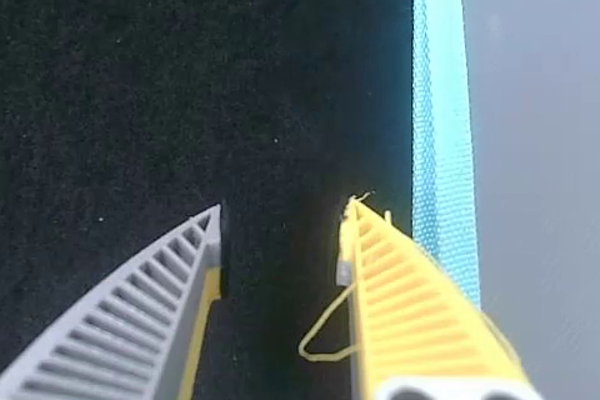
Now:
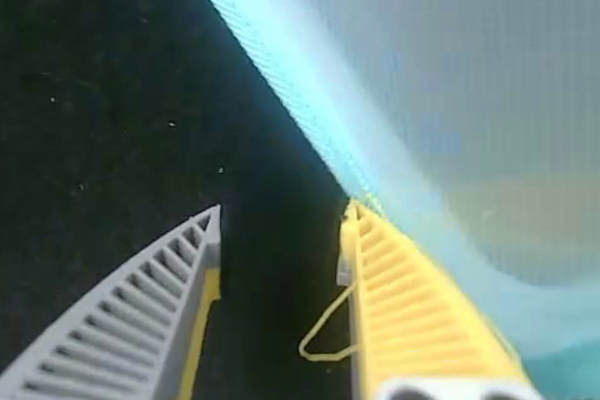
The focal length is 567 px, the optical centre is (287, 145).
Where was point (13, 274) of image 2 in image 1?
hidden
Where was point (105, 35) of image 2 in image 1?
[331, 92]
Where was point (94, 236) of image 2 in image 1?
[284, 275]
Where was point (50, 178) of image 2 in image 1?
[256, 208]
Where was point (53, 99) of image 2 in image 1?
[273, 137]
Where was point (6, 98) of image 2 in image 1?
[233, 124]
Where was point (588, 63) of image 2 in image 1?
out of view
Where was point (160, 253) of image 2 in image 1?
on the gripper
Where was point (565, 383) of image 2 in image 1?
out of view
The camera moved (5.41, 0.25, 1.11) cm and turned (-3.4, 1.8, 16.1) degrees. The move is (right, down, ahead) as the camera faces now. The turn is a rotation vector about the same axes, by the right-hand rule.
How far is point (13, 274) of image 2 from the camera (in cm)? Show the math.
Same point in image 1: hidden, so can't triangulate
Estimated depth ≈ 14.9 cm
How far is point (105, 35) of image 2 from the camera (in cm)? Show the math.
Same point in image 1: (331, 92)
Lens distortion: small
With the camera's turn undone = (331, 92) rotated by (3.4, -1.8, -16.1) degrees = (292, 51)
Disparity in x = 292 − 105 = 187 px
Pixels from centre = 292 − 287 = 5 px
Depth = (focal length × move right − pixels from centre × move ahead) ÷ disparity = (567 × 5.41 − 5 × 1.11) ÷ 187 = (3067.47 − 5.55) ÷ 187 = 3061.92 ÷ 187 = 16.4 cm
